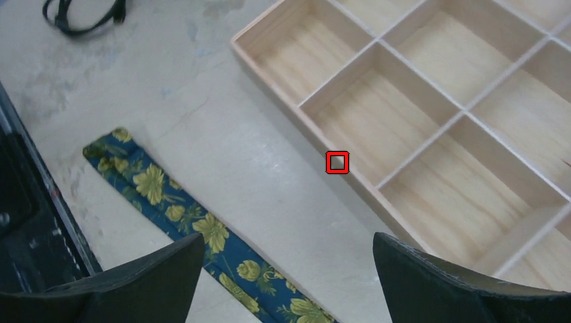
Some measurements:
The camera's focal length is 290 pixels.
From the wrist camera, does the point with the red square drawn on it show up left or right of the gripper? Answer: right
